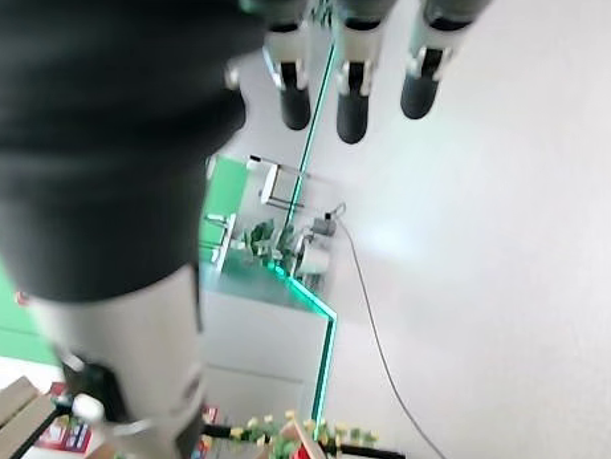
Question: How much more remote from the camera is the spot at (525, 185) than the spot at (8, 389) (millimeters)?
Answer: About 326 millimetres.

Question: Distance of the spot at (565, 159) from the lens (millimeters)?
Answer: Estimated at 1146 millimetres.

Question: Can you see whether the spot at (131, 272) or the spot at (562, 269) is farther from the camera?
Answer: I'd go with the spot at (562, 269).

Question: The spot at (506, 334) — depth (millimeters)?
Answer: Maybe 1172 millimetres.

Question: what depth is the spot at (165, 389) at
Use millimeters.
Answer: About 106 millimetres from the camera.

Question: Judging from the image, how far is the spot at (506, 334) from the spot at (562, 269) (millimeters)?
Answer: I'd say 237 millimetres.

